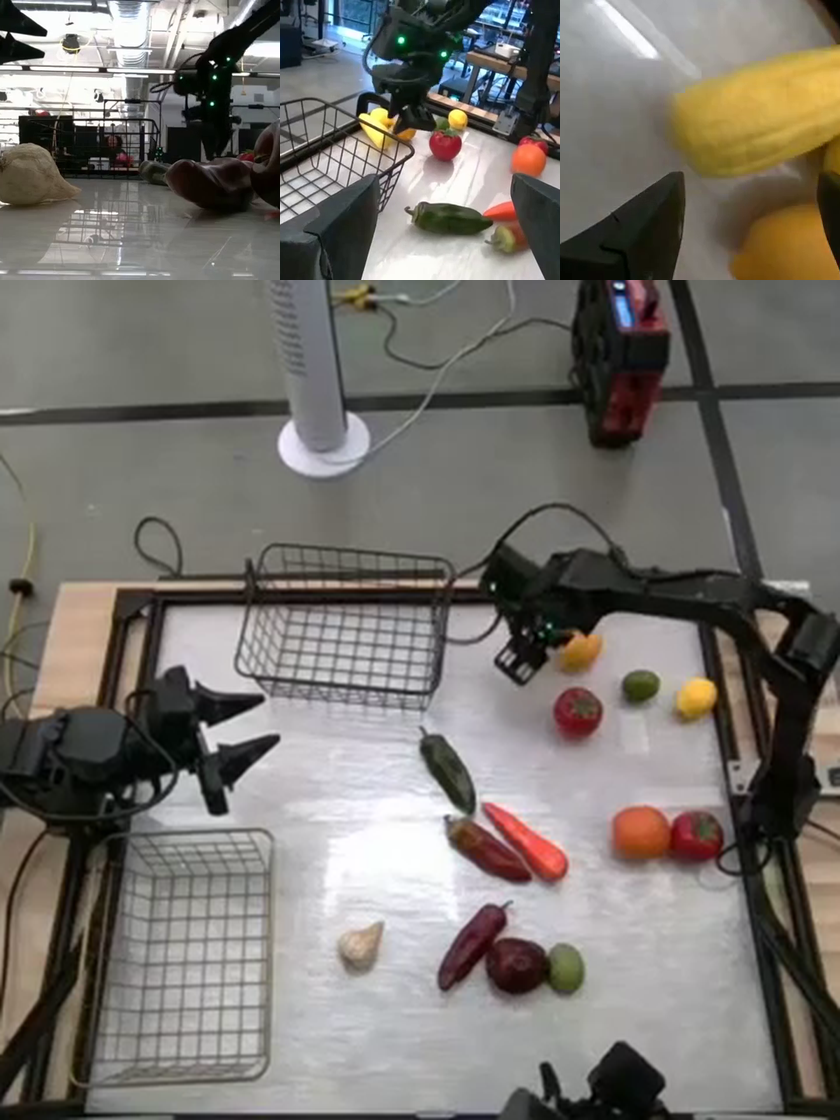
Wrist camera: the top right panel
From the camera, how far is the point at column 648, row 117?
[a] 16.8 cm [b] 8.1 cm
[a]
Can you tell how far the yellow corn at column 800, row 104 is from the camera?
[a] 23.2 cm [b] 12.1 cm
[b]
the point at column 751, row 253 or the point at column 826, row 24 nearer to camera
[a] the point at column 751, row 253 [b] the point at column 826, row 24
[a]
how far is it the point at column 817, row 234 to the yellow corn at column 800, row 104
[a] 6.2 cm [b] 3.3 cm [c] 1.7 cm
[a]
The point at column 817, row 234 and the point at column 775, row 189: which is further from the camera?
[a] the point at column 817, row 234 [b] the point at column 775, row 189
[b]
Tell me whether the point at column 786, row 5 is closer to the camera than the point at column 759, row 78.
[a] No [b] Yes
[a]
How long would a straight line from the point at column 775, row 189 to the point at column 759, row 78 be?
[a] 3.9 cm [b] 8.4 cm [c] 1.8 cm
[b]
